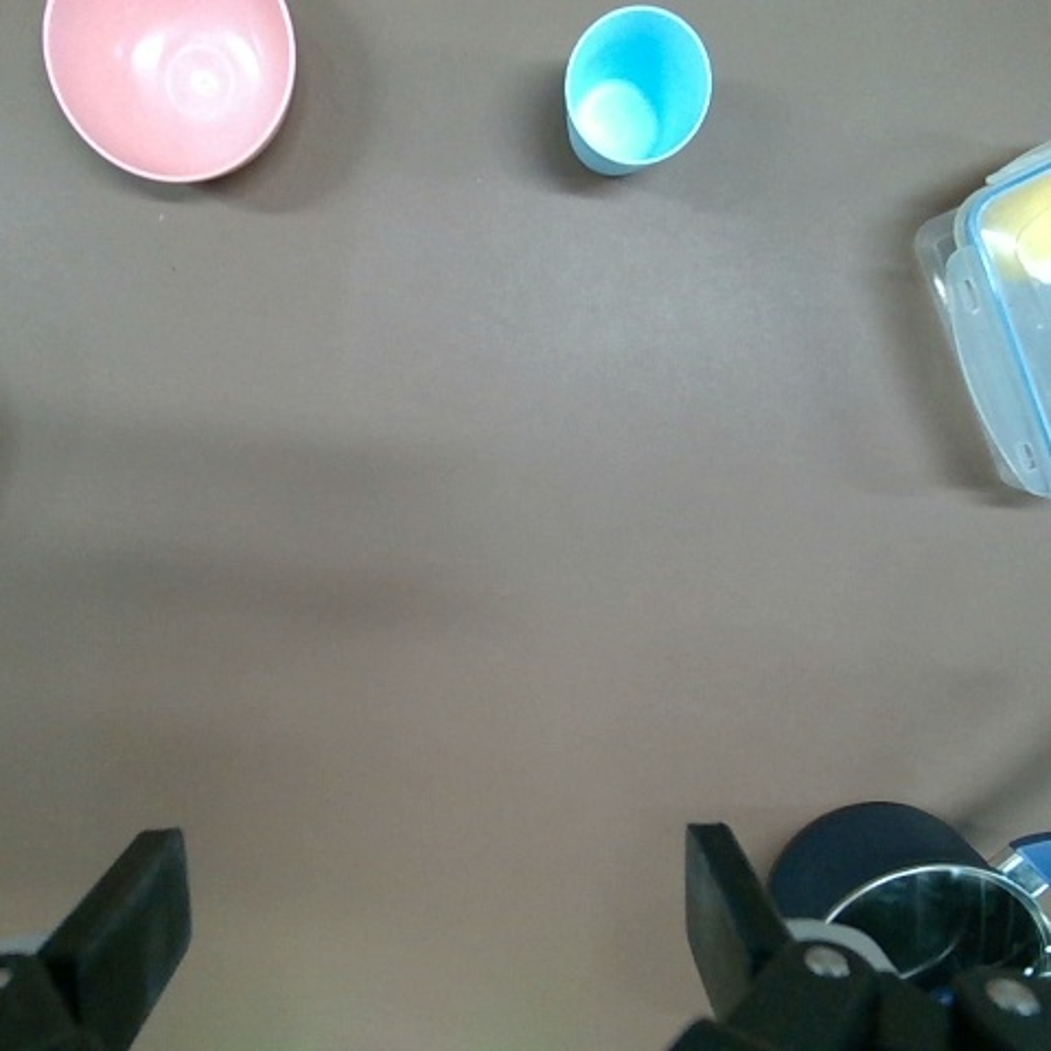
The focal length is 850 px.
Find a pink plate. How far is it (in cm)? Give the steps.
Location: (176, 86)
Opposite edges: (55, 90), (290, 90)
Apparent size = 290 − 55 = 235 px
Actual size ≈ 12.9 cm
Distance = focal length × actual size ÷ apparent size = 850 × 12.9 ÷ 235 = 46.7 cm
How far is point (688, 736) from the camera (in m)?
0.596
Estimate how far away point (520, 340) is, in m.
0.541
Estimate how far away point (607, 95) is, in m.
0.503
